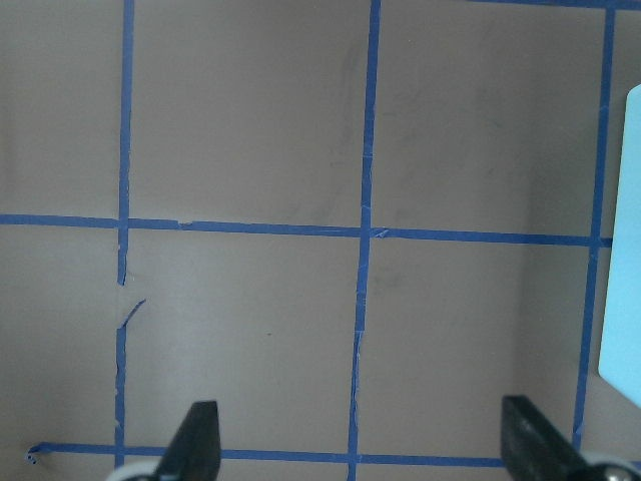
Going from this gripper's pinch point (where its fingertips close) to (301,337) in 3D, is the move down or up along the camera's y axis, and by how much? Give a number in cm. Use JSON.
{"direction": "down", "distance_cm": 4.4}

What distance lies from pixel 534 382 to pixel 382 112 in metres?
0.325

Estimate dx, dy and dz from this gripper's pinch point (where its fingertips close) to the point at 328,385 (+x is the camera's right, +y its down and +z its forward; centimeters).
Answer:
(-0.9, 9.6, 32.8)

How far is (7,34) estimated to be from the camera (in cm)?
45.6

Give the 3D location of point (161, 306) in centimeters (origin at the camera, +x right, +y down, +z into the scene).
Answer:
(-17.0, 7.1, 47.9)

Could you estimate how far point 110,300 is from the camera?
0.478m

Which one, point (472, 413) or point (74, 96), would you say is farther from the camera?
point (472, 413)

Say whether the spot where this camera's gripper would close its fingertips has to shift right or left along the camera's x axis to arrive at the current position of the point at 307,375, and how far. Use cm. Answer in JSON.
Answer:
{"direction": "left", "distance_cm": 3.0}

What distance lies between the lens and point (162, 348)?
482mm

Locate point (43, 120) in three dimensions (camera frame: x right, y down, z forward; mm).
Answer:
(-284, -117, 463)

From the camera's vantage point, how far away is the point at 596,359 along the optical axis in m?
0.489

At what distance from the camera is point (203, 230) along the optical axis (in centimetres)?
47.4

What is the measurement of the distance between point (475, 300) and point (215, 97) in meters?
0.336

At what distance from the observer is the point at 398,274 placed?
0.480 meters

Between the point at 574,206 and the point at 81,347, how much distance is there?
53.1 centimetres

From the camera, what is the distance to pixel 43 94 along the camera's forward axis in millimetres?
461

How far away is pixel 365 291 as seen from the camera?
480 mm

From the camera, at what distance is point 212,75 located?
1.516ft

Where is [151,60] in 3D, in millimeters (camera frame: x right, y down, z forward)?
(-174, -176, 460)

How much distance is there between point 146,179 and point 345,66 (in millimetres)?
230

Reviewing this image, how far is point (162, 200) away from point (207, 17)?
188 millimetres

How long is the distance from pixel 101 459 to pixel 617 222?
593 millimetres

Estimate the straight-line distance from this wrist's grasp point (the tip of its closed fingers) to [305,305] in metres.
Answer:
0.323
